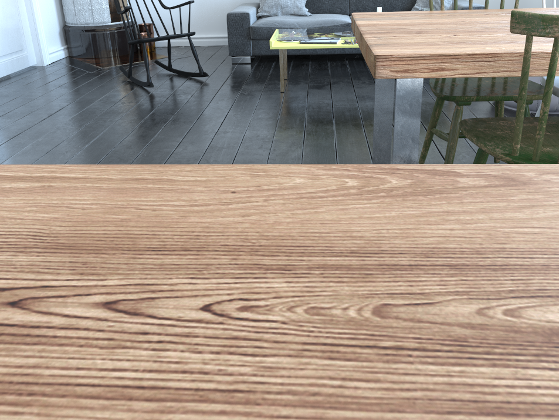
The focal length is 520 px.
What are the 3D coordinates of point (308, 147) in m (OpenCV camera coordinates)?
(0.16, -0.33, 2.74)

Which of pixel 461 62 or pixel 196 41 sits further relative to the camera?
pixel 196 41

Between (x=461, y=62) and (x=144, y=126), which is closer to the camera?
(x=461, y=62)

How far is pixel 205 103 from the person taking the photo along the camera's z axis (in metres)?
3.61

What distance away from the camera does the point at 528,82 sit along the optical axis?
2.07 m

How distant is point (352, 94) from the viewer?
3688 millimetres

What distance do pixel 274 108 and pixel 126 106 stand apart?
1068mm

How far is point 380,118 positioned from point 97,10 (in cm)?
414

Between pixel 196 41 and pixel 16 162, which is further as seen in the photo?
pixel 196 41

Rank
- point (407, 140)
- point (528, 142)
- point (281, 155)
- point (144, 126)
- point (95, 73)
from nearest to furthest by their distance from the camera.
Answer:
point (528, 142) → point (407, 140) → point (281, 155) → point (144, 126) → point (95, 73)

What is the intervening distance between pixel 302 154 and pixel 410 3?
10.8 ft

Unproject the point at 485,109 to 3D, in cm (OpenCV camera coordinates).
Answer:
(132, -64, 327)

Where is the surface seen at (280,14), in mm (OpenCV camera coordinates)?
(6, -1962, 5029)

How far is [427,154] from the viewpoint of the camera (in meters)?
2.43

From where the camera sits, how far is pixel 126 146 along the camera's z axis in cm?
284

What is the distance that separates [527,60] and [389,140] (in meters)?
1.08

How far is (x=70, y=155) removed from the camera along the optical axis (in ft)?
8.99

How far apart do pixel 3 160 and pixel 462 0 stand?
437cm

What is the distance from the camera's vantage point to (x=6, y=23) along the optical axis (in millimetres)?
4532

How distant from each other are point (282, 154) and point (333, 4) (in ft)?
10.5

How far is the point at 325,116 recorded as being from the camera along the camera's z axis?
3227mm

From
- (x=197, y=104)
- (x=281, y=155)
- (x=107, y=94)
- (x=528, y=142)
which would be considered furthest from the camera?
(x=107, y=94)

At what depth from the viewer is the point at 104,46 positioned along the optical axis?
534 centimetres
